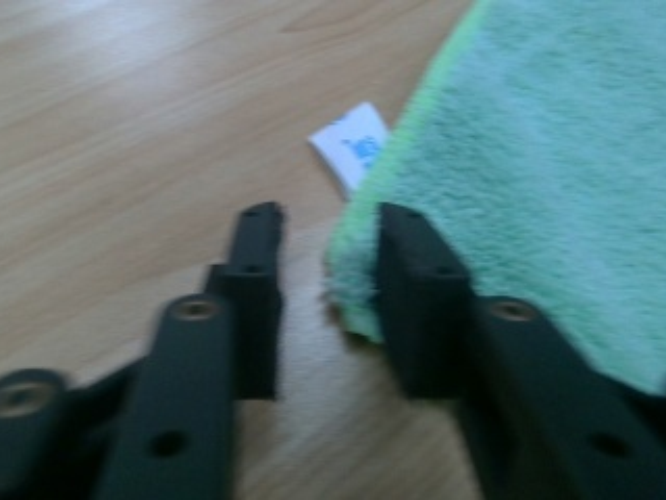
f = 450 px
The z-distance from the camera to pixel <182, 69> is 14.1 cm.
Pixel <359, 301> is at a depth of 10.2 cm.
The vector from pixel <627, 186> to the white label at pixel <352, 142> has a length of 7.4 cm.
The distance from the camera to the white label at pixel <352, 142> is 13.4 cm.
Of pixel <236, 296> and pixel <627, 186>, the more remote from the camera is pixel <627, 186>.
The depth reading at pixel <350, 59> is 15.2 cm.
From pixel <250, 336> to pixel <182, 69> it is 10.2 cm.
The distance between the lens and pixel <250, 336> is 7.8 cm.
